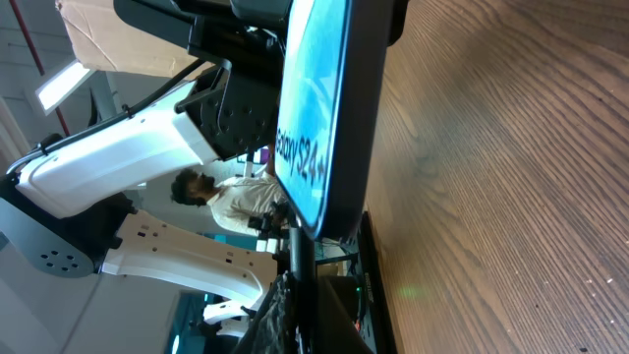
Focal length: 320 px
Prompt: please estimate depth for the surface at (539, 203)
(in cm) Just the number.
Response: 21.1

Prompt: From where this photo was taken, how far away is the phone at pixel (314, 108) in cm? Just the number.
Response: 6.4

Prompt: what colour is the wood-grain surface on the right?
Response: brown

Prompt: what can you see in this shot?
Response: a phone, a wooden table, white and black robot arms, a person, a ceiling light

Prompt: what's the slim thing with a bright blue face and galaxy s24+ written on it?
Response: it looks like a samsung galaxy s24+ phone.

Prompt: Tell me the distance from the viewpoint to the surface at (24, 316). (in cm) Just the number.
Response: 288.6

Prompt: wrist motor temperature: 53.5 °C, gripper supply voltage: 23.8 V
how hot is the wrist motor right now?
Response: the wrist motor is at 53.5 °C.

